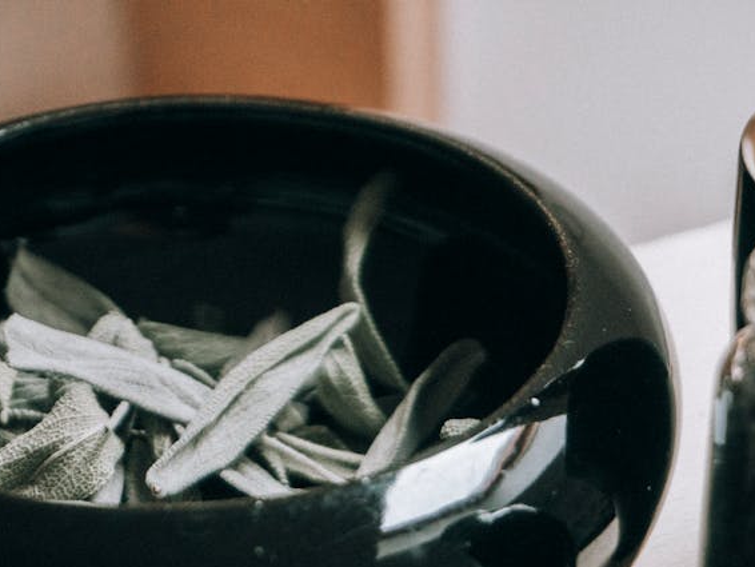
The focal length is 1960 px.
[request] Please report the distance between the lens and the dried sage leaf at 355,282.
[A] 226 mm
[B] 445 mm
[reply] [B]
